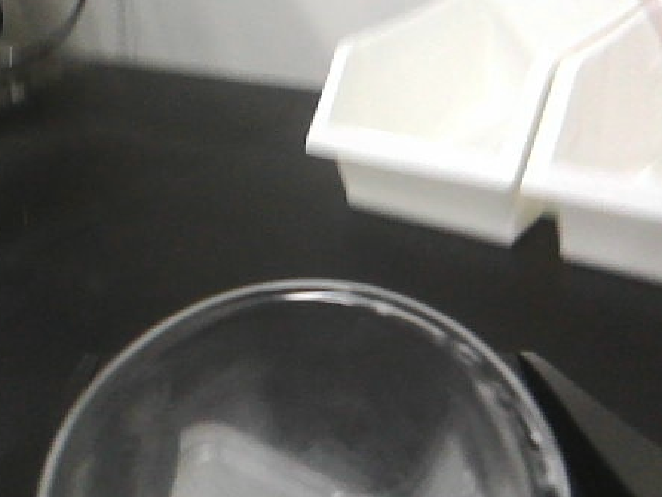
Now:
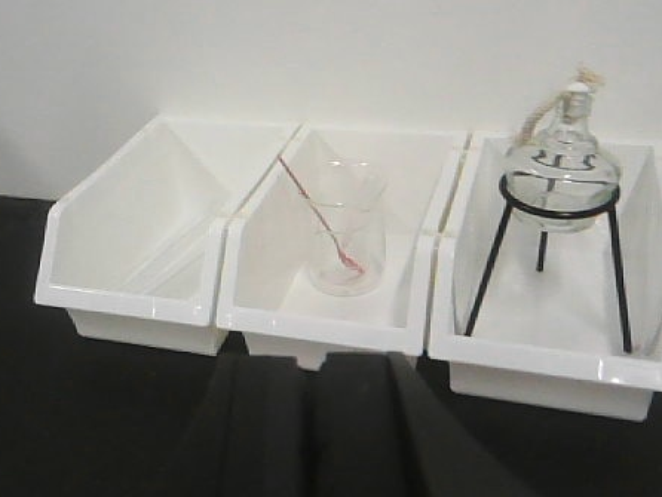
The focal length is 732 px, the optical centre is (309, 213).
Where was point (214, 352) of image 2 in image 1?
[510, 241]
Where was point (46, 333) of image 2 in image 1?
[314, 198]
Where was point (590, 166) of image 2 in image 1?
out of view
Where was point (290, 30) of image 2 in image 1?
out of view
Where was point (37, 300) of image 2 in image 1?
[309, 147]
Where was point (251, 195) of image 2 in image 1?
[595, 37]
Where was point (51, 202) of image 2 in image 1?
hidden
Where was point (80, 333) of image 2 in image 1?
[350, 202]
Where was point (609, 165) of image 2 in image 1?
out of view
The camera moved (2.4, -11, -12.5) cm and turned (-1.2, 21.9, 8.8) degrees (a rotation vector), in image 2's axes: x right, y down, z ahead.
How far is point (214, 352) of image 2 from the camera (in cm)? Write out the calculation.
Match in image 1: (510, 241)
Lens distortion: small
With the camera's turn undone = (510, 241) rotated by (1.2, -21.9, -8.8) degrees = (227, 216)
Parallax in y = 216 - 352 = -136 px
Pixels from centre = 216 - 213 = 3 px
Depth = (focal length * move down - pixels from centre * move ahead) / parallax = (732 * (-11) - 3 * (-12.5)) / (-136) = (-8052 - (-37.5)) / (-136) = -8014.5 / (-136) = 58.9 cm
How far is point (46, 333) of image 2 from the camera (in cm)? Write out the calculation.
Match in image 1: (314, 198)
Lens distortion: small
With the camera's turn undone = (314, 198) rotated by (1.2, -21.9, -8.8) degrees = (18, 203)
Parallax in y = 203 - 333 = -130 px
Pixels from centre = 203 - 213 = -10 px
Depth = (focal length * move down - pixels from centre * move ahead) / parallax = (732 * (-11) - (-10) * (-12.5)) / (-130) = (-8052 - 125) / (-130) = -8177 / (-130) = 62.9 cm
